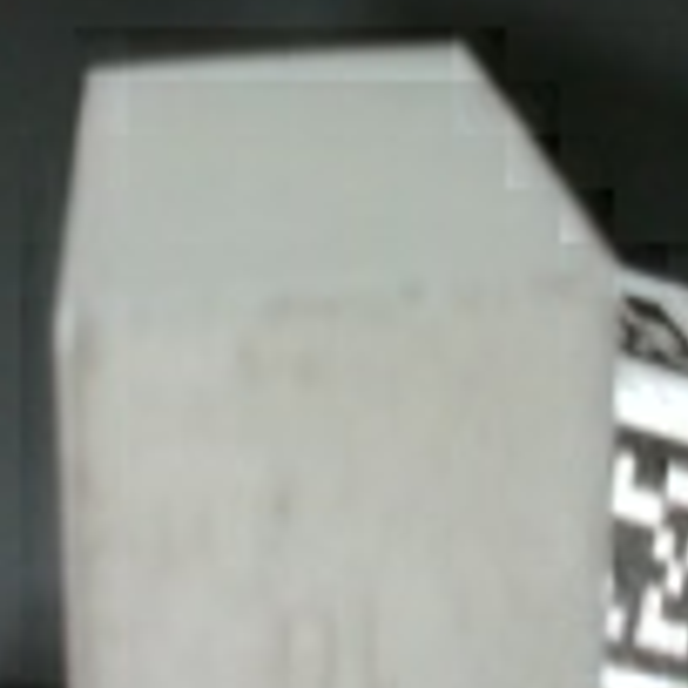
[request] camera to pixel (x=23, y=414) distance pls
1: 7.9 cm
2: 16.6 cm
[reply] 2
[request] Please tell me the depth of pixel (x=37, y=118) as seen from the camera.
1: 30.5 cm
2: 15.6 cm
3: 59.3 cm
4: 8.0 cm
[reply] 2
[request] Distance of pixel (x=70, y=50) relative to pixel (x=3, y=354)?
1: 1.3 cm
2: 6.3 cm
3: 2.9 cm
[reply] 3
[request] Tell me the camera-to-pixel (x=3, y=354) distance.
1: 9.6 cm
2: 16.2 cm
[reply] 2
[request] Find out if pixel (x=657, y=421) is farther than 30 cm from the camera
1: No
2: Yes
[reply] 1
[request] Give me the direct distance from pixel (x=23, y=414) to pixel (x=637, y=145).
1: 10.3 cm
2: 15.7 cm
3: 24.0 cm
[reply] 1
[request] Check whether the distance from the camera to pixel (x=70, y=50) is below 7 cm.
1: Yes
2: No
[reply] 2
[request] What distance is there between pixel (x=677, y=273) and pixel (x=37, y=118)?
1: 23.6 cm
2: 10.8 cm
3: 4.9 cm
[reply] 2
